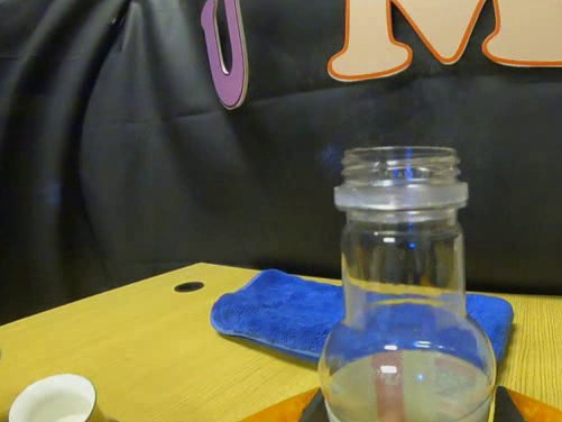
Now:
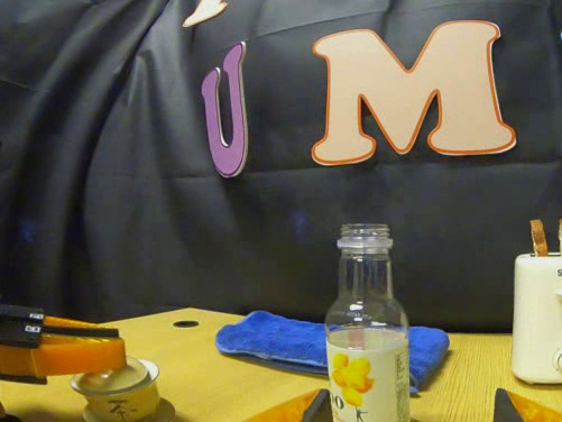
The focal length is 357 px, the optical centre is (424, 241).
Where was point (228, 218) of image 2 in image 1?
[235, 156]
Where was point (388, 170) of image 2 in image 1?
[430, 85]
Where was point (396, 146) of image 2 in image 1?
[440, 55]
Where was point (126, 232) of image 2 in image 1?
[129, 186]
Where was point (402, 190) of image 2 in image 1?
[449, 110]
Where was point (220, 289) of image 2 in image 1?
[231, 239]
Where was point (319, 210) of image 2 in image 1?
[340, 138]
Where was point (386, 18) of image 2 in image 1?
out of view
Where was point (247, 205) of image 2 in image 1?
[256, 140]
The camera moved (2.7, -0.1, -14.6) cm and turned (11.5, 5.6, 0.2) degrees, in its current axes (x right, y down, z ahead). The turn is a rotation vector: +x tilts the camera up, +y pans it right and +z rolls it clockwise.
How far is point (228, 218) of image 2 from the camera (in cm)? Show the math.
Match in image 1: (235, 156)
Lens distortion: too large to triangulate
Depth ≈ 72.2 cm
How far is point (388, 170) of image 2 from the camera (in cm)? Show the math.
Match in image 1: (430, 85)
Lens distortion: too large to triangulate
Depth ≈ 62.2 cm
